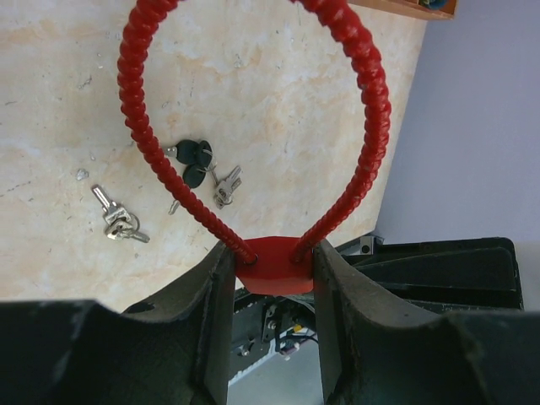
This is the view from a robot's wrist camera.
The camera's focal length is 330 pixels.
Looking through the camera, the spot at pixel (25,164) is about 21.3 cm away.
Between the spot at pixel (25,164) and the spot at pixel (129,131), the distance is 7.3 cm.
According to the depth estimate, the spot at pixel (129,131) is 25.7 cm from the camera.
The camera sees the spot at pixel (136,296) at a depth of 31.1 cm.
